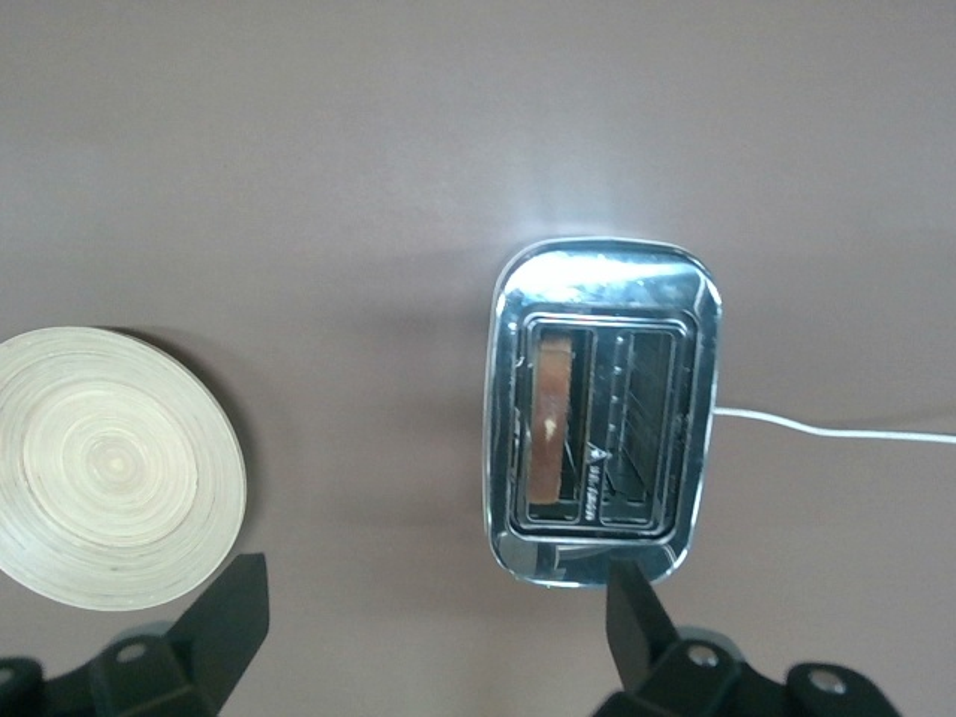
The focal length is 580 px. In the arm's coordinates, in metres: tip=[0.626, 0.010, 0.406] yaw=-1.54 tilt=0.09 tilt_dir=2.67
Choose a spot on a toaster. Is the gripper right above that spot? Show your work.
Toaster: at (605, 411)
Where the gripper would land: (483, 340)
Offset right in the image ≈ 0.088 m
Offset up in the image ≈ -0.021 m
Image right, in the arm's axes = (cos(yaw), sin(yaw)) = (cos(-1.54), sin(-1.54)) = (0.031, -1.000)
Image up, in the arm's axes = (-sin(yaw), cos(yaw)) = (1.000, 0.031)
Move = offset right × image right + offset up × image up = 0.088 × (0.031, -1.000) + (-0.021) × (1.000, 0.031) = (-0.018, -0.089) m
Goal = tip + move = (0.626, 0.010) + (-0.018, -0.089) = (0.608, -0.079) m
Length of the move = √((-0.018)² + (-0.089)²) = 0.091 m
Lined up (within 0.02 m)? 0.091 ≥ 0.02, so no
